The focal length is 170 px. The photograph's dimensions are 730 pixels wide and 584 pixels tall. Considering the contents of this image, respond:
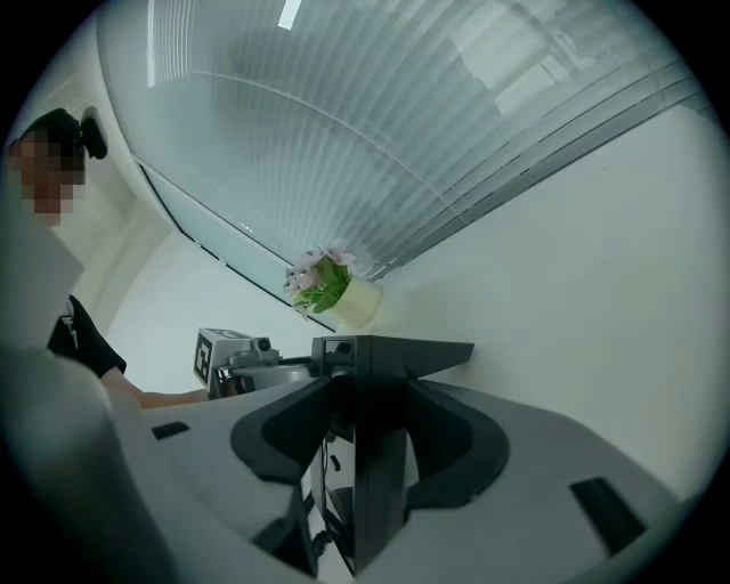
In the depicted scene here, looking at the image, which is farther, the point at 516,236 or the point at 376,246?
the point at 376,246

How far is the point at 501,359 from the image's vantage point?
0.116m

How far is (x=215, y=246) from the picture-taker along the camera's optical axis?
1.037 m

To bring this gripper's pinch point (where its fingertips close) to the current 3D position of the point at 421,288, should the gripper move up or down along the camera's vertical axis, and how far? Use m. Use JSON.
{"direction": "up", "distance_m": 0.059}

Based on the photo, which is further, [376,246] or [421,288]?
[376,246]

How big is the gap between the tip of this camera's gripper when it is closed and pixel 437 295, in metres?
0.167

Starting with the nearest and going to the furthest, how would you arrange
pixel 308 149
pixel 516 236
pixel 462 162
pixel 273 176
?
pixel 516 236 < pixel 462 162 < pixel 308 149 < pixel 273 176

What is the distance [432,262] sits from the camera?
10.89 inches

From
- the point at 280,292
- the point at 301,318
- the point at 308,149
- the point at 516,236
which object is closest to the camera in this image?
the point at 516,236

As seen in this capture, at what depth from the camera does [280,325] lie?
4.639ft

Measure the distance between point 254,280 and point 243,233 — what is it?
2.726 ft

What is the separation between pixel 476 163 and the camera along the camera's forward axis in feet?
0.600

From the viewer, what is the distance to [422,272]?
0.291m

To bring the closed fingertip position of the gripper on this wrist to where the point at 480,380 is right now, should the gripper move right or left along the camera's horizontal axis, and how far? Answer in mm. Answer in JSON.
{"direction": "right", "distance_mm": 105}

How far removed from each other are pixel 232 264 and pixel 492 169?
1644 millimetres

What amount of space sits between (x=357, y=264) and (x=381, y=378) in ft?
1.446

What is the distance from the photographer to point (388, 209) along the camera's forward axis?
0.317 m

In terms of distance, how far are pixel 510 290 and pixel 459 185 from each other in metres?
0.184

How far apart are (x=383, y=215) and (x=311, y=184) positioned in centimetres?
16.8

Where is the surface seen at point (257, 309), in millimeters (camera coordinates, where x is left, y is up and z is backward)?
(947, -157, -1360)

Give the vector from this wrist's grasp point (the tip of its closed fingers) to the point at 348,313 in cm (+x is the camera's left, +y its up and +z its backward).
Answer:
(2.9, 0.9, -24.8)

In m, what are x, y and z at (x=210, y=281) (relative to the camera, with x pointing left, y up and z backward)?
(1.374, 0.094, -1.224)

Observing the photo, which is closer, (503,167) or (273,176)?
(503,167)

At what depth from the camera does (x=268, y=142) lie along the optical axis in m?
0.258

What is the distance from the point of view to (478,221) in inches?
8.63

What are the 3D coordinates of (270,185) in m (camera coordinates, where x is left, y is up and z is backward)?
(0.237, 0.267, -0.360)

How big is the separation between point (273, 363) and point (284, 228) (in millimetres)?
428
